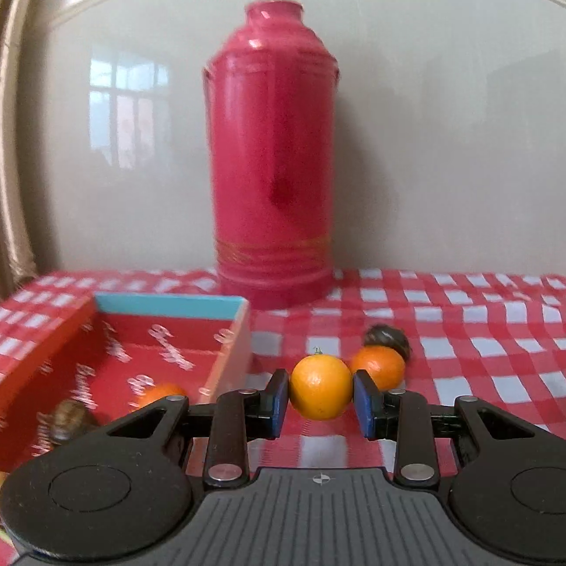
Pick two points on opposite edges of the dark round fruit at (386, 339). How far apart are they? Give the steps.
Real span ~ 4.0 cm
Opposite edges: (366, 331), (410, 349)
Span in pixels = sqrt((410 - 366)**2 + (349 - 331)**2) = 48 px
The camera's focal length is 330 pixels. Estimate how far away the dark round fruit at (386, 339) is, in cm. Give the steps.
Depth = focal length * real span / span in pixels = 330 * 4.0 / 48 = 27.5 cm
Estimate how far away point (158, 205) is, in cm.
47.4
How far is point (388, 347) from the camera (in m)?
0.253
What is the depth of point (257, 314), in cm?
35.4
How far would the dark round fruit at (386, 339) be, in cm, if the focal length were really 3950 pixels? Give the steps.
Depth = focal length * real span / span in pixels = 3950 * 4.0 / 48 = 329.2 cm
